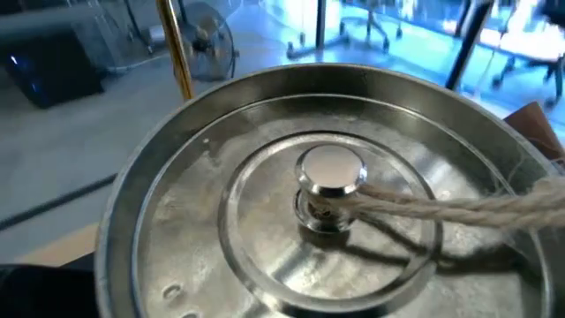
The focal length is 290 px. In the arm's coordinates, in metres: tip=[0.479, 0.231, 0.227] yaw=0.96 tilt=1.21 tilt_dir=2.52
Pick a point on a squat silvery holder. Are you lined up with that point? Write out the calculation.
Squat silvery holder: at (319, 192)
Where the gripper would land if it went straight down: (311, 211)
Error right in the image ≈ 0.000 m
Error up in the image ≈ -0.006 m (measured in the arm's xy plane; from this camera angle, the point appears above the landing spot)
Image right, in the arm's axes = (cos(yaw), sin(yaw)) = (cos(0.96), sin(0.96)) = (0.574, 0.819)
Image up, in the arm's axes = (-sin(yaw), cos(yaw)) = (-0.819, 0.574)
Move = error right × image right + error up × image up = 0.000 × (0.574, 0.819) + (-0.006) × (-0.819, 0.574) = (0.005, -0.003) m
Target = tip + move = (0.479, 0.231) + (0.005, -0.003) = (0.484, 0.228) m
Length of the move = √(0.005² + (-0.003)²) = 0.006 m
Lined up (within 0.02 m)? 0.006 < 0.02, so yes
